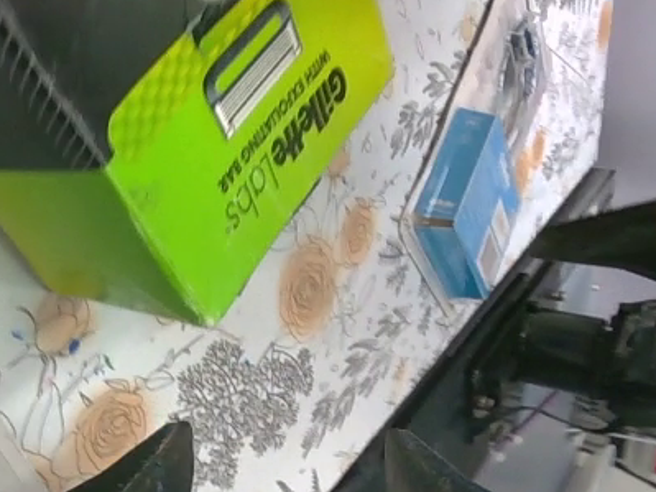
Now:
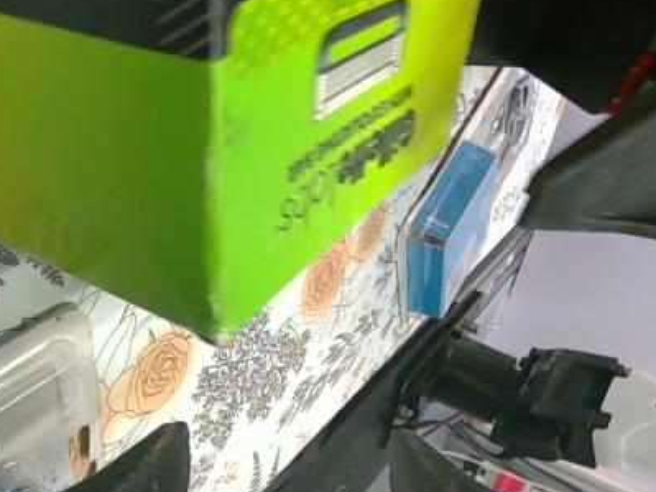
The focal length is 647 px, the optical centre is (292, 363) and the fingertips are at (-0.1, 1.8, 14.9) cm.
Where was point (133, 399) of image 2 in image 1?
[86, 462]
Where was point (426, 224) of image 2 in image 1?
[429, 208]
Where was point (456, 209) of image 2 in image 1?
[459, 184]
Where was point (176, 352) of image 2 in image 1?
[126, 408]
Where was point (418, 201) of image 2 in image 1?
[415, 187]
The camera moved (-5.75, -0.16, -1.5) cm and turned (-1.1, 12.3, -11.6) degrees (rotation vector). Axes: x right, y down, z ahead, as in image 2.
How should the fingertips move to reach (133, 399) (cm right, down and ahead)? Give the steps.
In image 1: (86, 462)
Lens distortion: small
With the camera's turn undone = (86, 462) rotated by (1.1, -12.3, 11.6) degrees = (-96, 396)
Disparity in x = -96 - 133 = -229 px
Pixels from centre = -96 - 292 = -388 px
Depth = (focal length * move right - pixels from centre * move ahead) / disparity = (647 * (-5.75) - (-388) * (-1.5)) / (-229) = (-3720.25 - 582) / (-229) = -4302.25 / (-229) = 18.8 cm
Right of the camera = (x - centre x) * depth / focal length = (133 - 292) * 18.8 / 647 = -4.6 cm
Down from the camera = (y - centre y) * depth / focal length = (399 - 363) * 18.8 / 647 = 1.0 cm
From the fingertips = (right, down, depth) - fingertips = (-4.6, 1.0, 18.8) - (-0.1, 1.8, 14.9) = (-4.5, -0.8, 3.9) cm
Between the fingers? no
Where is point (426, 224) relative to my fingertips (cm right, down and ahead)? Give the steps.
In image 1: (429, 208)
Lens distortion: small
With the camera's turn undone = (429, 208) rotated by (1.1, -12.3, 11.6) degrees = (318, 215)
Disparity in x = 318 - 426 = -108 px
Pixels from centre = 318 - 292 = 26 px
Depth = (focal length * move right - pixels from centre * move ahead) / disparity = (647 * (-5.75) - 26 * (-1.5)) / (-108) = (-3720.25 - (-39)) / (-108) = -3681.25 / (-108) = 34.1 cm
Right of the camera = (x - centre x) * depth / focal length = (426 - 292) * 34.1 / 647 = 7.1 cm
Down from the camera = (y - centre y) * depth / focal length = (224 - 363) * 34.1 / 647 = -7.3 cm
From the fingertips = (right, down, depth) - fingertips = (7.1, -7.3, 34.1) - (-0.1, 1.8, 14.9) = (7.2, -9.1, 19.2) cm
Between the fingers? no
